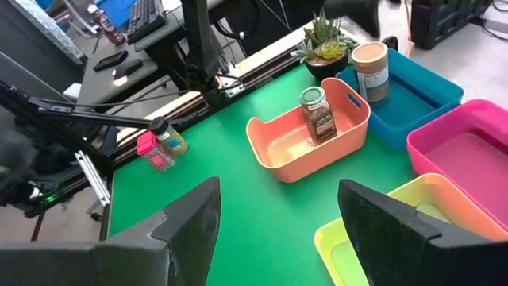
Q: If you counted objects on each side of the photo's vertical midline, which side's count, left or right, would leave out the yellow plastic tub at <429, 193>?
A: left
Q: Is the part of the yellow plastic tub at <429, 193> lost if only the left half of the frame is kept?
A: yes
